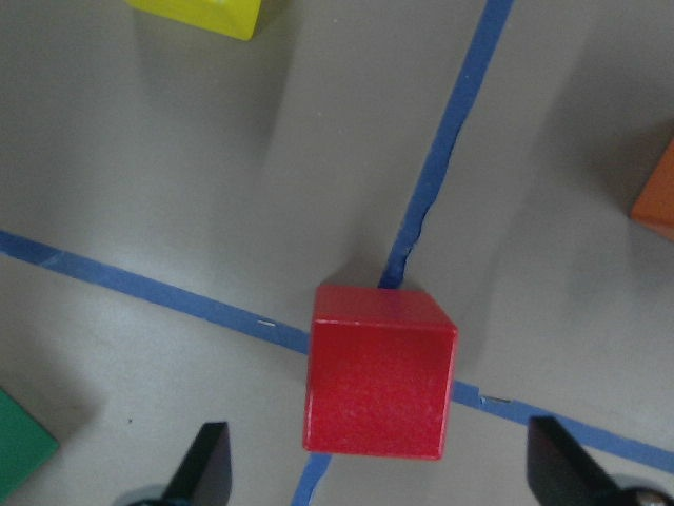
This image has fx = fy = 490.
From where the camera stands, is pixel (189, 466) or pixel (350, 327) closer?
Pixel (189, 466)
Please identify which of pixel (68, 410) and pixel (379, 385) is nearest the camera.
Pixel (379, 385)
Tell me the distance from the viewpoint to pixel (576, 355). Roughly is fine.
214 mm
What's the camera's distance to pixel (347, 452)? Roughly is fine.
168 mm
How far does pixel (471, 326) lie from the point of view of this shot? Roughly is fine.
212 mm
what is distance between pixel (576, 355) and pixel (347, 452)
Roughly is fine.
113 mm
